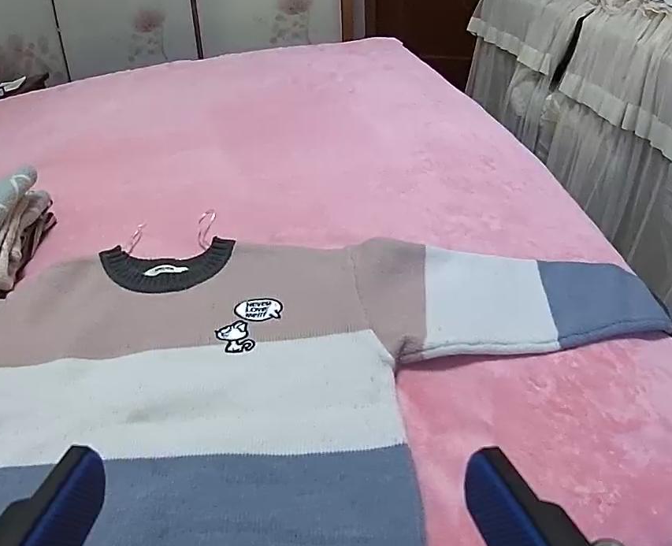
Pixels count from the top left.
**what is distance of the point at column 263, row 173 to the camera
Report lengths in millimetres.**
753 millimetres

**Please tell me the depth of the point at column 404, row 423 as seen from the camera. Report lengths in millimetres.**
390 millimetres

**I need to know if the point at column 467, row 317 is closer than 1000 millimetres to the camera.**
Yes

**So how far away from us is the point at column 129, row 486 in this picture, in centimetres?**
32.7 centimetres

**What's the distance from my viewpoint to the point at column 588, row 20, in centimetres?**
117.2 centimetres

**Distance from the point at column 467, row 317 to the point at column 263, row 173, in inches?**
16.6 inches

